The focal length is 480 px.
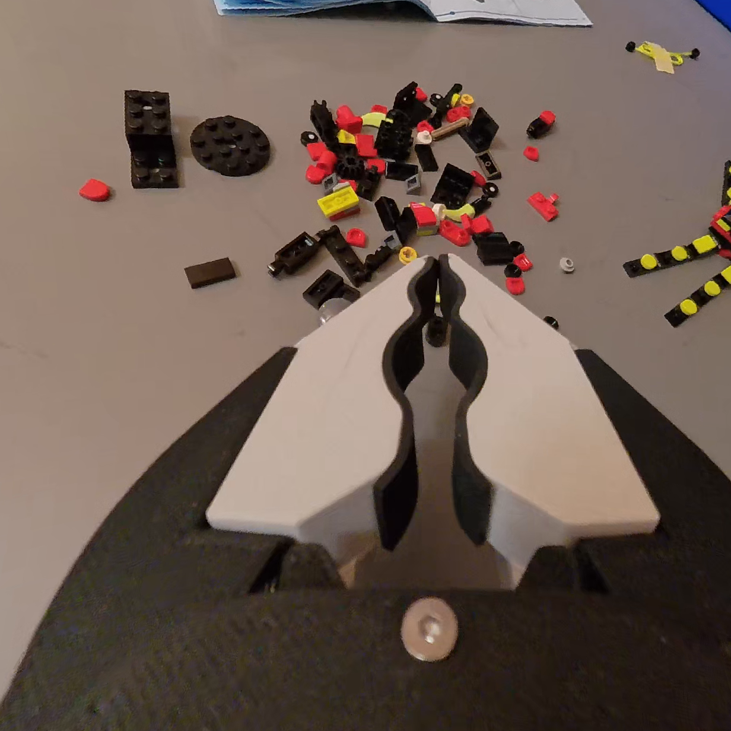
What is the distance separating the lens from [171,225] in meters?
0.194

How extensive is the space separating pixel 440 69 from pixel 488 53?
4.2 centimetres

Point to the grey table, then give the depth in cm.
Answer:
(23, 350), 17.0 cm

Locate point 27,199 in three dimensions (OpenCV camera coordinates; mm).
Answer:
(-119, -63, 189)

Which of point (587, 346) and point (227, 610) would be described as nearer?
point (227, 610)

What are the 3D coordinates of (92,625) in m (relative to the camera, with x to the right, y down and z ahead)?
(-0.029, 0.028, 0.064)

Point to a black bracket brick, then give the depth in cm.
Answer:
(149, 138), 19.4 cm

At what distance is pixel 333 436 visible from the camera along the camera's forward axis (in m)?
0.080

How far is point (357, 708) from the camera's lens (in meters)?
0.050

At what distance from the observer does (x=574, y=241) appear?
228 mm

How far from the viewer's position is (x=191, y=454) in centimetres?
8.1

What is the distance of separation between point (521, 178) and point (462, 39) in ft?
0.372

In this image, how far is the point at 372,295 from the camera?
0.111 meters

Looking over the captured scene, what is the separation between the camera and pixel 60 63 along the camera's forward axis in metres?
0.213

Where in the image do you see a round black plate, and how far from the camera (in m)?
(231,146), 0.210 m

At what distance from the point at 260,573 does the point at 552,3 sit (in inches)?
16.15

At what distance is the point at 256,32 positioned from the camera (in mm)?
242

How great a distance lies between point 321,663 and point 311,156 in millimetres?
207
